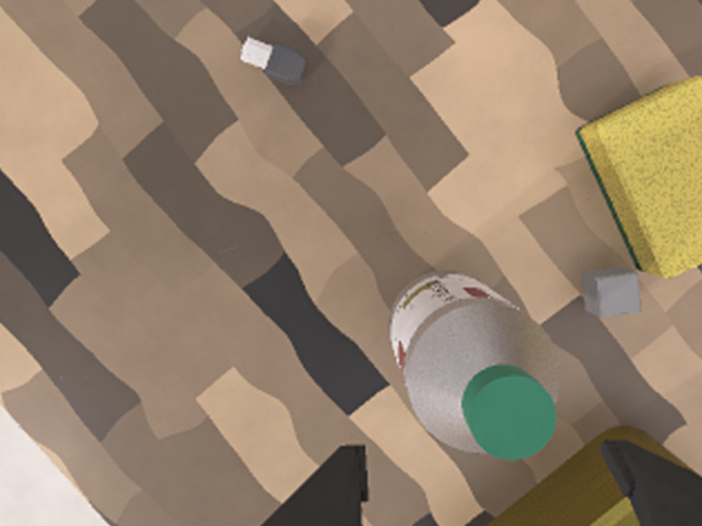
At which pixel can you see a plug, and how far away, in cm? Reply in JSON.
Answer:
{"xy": [275, 61], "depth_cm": 30.3}

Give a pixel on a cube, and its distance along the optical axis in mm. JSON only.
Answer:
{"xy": [611, 290], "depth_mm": 315}

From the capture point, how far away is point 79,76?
12.44 inches

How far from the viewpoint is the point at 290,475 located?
0.349 metres

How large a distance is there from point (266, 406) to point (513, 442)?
0.174 metres

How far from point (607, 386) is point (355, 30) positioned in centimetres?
24.8

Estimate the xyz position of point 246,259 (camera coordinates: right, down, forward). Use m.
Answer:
(-0.060, -0.002, 0.331)

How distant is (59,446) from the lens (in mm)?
344

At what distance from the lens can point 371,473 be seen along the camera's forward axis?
0.349m

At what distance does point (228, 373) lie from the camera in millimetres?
340

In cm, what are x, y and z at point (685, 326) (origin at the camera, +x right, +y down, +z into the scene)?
(19.0, 3.6, 34.1)

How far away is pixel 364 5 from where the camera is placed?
1.029 ft

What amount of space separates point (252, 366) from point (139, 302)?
7.5cm

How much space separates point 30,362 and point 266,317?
14.0 cm

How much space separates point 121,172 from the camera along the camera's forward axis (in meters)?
0.323

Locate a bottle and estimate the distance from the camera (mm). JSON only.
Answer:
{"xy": [475, 366], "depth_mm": 222}

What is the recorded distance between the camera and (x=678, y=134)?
11.64 inches

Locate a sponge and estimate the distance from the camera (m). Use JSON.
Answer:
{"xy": [671, 179], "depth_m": 0.299}
